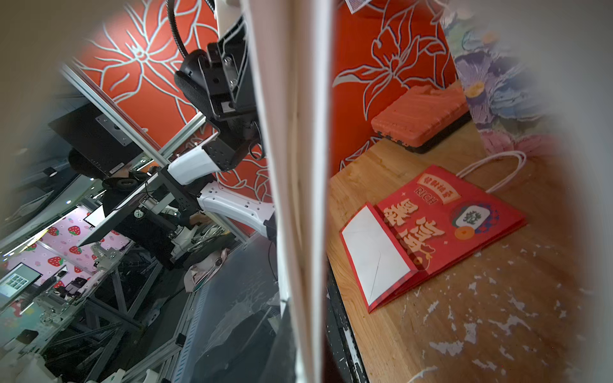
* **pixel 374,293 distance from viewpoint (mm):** 373
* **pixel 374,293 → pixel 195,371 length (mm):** 486
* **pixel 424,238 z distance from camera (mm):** 391
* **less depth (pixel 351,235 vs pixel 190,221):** pixel 351,235
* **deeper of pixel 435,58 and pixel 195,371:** pixel 435,58
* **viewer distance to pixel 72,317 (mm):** 2230
